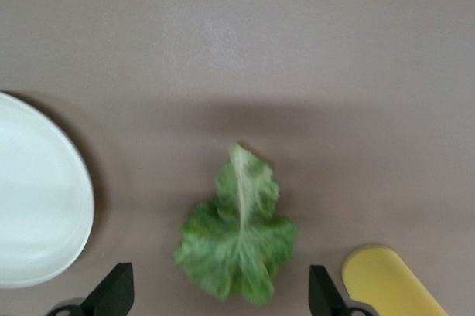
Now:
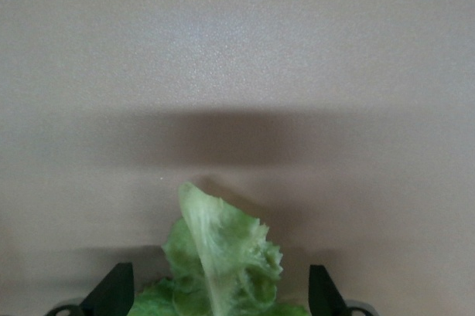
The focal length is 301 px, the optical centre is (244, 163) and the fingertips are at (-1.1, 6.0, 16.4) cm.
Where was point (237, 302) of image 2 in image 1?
[252, 210]
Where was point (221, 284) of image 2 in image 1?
[246, 198]
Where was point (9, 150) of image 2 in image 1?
[131, 118]
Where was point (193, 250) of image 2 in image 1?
[231, 180]
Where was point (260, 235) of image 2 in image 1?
[268, 174]
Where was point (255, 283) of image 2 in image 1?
[263, 200]
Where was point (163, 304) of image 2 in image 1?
[210, 212]
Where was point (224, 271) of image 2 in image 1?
[248, 191]
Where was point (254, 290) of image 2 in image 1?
[262, 204]
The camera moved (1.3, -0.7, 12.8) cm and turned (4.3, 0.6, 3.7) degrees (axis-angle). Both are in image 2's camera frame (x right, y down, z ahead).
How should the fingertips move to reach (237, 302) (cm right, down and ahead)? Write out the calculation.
In image 1: (252, 210)
Lens distortion: small
Corrected for the turn = (252, 210) rotated by (-4.3, -0.6, -3.7) degrees = (253, 233)
Shift in y = 233 − 302 = -69 px
Pixels from centre = 233 − 163 = 70 px
Depth = (focal length × move down − pixels from centre × move ahead) / shift = (301 × (-0.7) − 70 × 12.8) / (-69) = (-210.7 − 896) / (-69) = -1106.7 / (-69) = 16.0 cm
Right of the camera = (x − centre x) × depth / focal length = (237 − 244) × 16.0 / 301 = -0.4 cm
Down from the camera = (y − centre y) × depth / focal length = (302 − 163) × 16.0 / 301 = 7.4 cm
Offset = (right, down, depth) − fingertips = (-0.4, 7.4, 16.0) − (-1.1, 6.0, 16.4) = (0.7, 1.4, -0.4) cm
Between the fingers? maybe
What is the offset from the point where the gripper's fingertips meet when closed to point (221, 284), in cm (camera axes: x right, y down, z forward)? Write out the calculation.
In image 1: (246, 198)
Lens distortion: small
Corrected for the turn = (246, 198) rotated by (-4.3, -0.6, -3.7) degrees = (246, 221)
Shift in y = 221 − 284 = -63 px
Pixels from centre = 221 − 163 = 58 px
Depth = (focal length × move down − pixels from centre × move ahead) / shift = (301 × (-0.7) − 58 × 12.8) / (-63) = (-210.7 − 742.4) / (-63) = -953.1 / (-63) = 15.1 cm
Right of the camera = (x − centre x) × depth / focal length = (221 − 244) × 15.1 / 301 = -1.2 cm
Down from the camera = (y − centre y) × depth / focal length = (284 − 163) × 15.1 / 301 = 6.1 cm
Offset = (right, down, depth) − fingertips = (-1.2, 6.1, 15.1) − (-1.1, 6.0, 16.4) = (-0.1, 0.1, -1.3) cm
Between the fingers? yes
